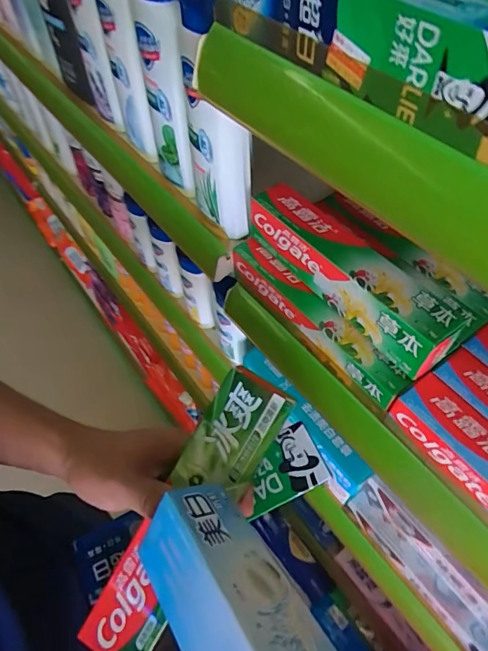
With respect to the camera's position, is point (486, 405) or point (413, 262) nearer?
point (486, 405)

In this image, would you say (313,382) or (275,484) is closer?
(275,484)

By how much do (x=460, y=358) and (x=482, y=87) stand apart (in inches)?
9.29

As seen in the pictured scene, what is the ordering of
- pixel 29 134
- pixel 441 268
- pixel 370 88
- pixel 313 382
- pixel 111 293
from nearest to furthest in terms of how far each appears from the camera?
pixel 370 88, pixel 441 268, pixel 313 382, pixel 29 134, pixel 111 293

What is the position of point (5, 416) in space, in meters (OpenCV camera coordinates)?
(-0.183, 0.070, 0.332)

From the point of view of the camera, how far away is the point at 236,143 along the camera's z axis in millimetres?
353

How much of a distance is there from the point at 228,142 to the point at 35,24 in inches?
20.10

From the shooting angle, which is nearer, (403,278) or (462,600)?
(403,278)

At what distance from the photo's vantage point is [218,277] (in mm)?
441

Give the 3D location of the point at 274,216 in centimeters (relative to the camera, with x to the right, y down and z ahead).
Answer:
(2.7, -9.6, 38.1)

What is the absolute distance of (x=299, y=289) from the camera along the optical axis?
390 mm

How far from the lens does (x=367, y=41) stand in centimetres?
18.2

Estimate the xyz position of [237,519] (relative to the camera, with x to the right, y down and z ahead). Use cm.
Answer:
(-0.4, 10.6, 23.4)

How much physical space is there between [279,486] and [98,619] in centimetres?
14.7

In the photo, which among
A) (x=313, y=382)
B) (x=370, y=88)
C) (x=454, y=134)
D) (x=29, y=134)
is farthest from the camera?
(x=29, y=134)

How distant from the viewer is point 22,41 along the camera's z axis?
0.749m

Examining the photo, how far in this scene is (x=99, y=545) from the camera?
330 millimetres

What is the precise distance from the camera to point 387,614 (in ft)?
2.355

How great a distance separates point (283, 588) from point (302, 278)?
248 mm

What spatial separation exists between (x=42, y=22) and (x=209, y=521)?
2.302 feet

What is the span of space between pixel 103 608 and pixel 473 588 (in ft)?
1.259

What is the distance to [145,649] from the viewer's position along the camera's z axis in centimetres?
27.4

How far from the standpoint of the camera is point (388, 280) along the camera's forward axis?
0.334 meters
